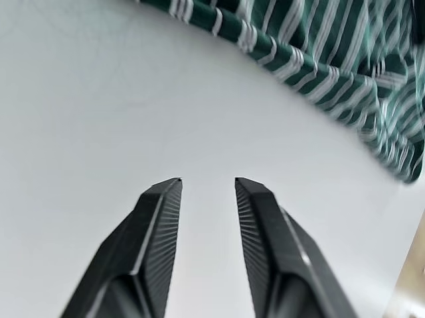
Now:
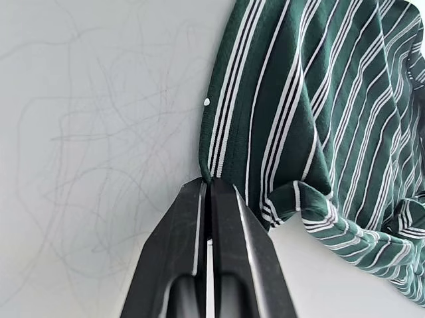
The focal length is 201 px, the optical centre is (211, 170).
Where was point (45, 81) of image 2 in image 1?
out of view
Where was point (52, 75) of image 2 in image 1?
out of view
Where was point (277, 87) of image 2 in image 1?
out of view
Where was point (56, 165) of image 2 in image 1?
out of view
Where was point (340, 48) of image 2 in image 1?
out of view
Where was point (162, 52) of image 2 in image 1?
out of view
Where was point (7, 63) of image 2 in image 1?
out of view
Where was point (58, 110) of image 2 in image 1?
out of view
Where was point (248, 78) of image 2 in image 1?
out of view
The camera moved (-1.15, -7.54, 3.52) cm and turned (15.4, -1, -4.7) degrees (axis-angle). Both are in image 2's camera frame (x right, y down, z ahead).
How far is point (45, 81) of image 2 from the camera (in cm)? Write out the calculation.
Match in image 1: out of view, so can't triangulate
Depth by eye ≈ 6.5 cm
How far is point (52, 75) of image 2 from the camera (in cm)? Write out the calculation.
Match in image 1: out of view, so can't triangulate
Depth by eye ≈ 6.6 cm
